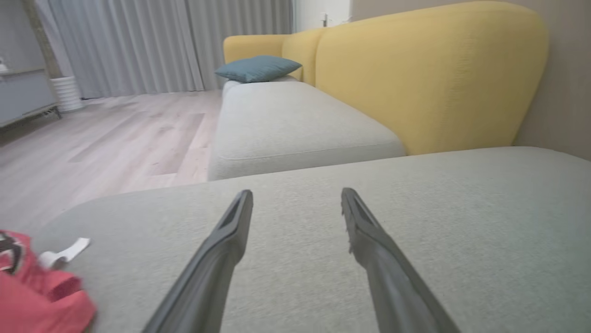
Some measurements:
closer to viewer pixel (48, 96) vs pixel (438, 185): Pixel (438, 185).
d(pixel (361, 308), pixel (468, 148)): 24.9in.
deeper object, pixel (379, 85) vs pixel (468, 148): Pixel (379, 85).
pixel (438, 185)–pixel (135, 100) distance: 141.8in.
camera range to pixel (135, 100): 114.3in.
